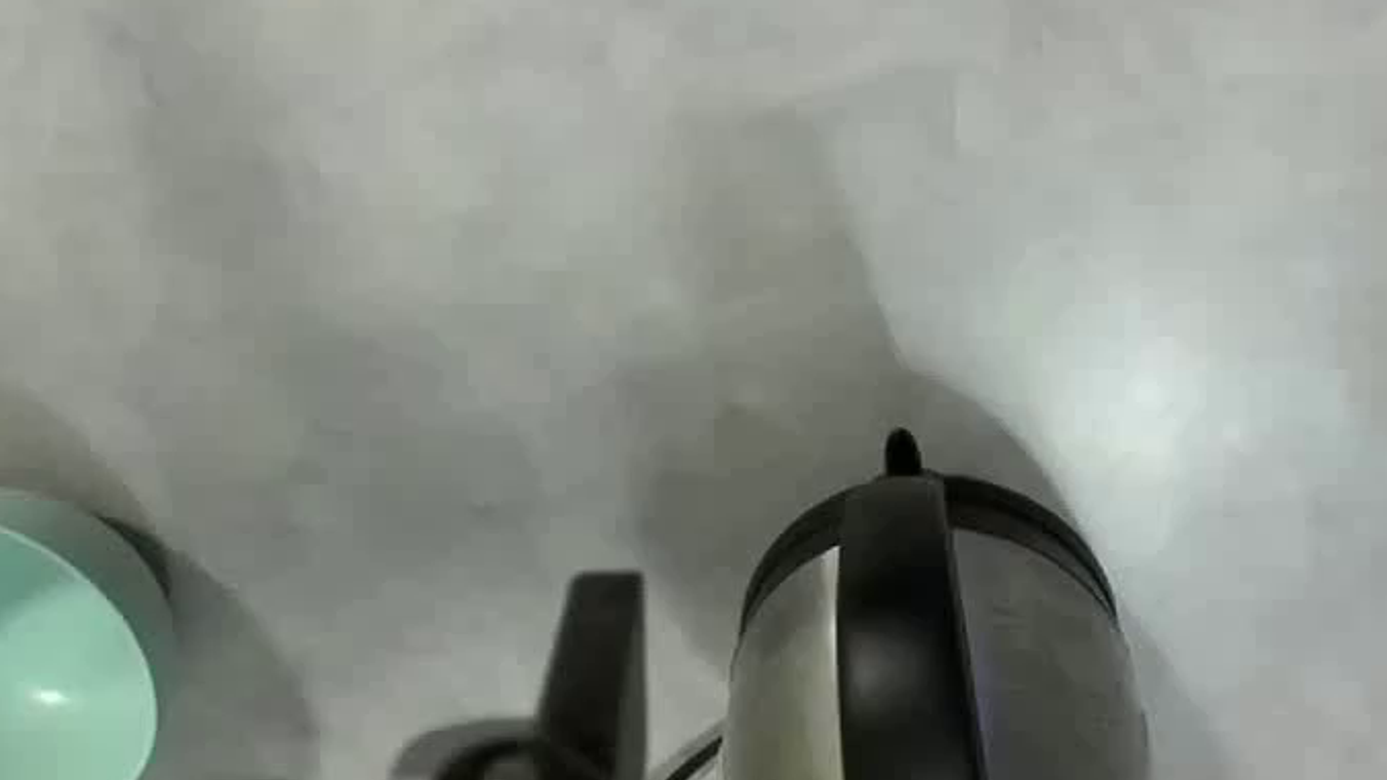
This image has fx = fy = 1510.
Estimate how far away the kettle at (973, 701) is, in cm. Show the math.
Real span: about 14.6 cm
Opposite edges: (732, 677), (1144, 718)
Span in pixels = sqrt((1144 - 732)^2 + (718 - 677)^2) = 414 px
Depth = focal length * real span / span in pixels = 1510 * 14.6 / 414 = 53.3 cm
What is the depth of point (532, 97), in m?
0.56
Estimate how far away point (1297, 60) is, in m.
0.54
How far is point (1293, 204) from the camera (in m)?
0.56
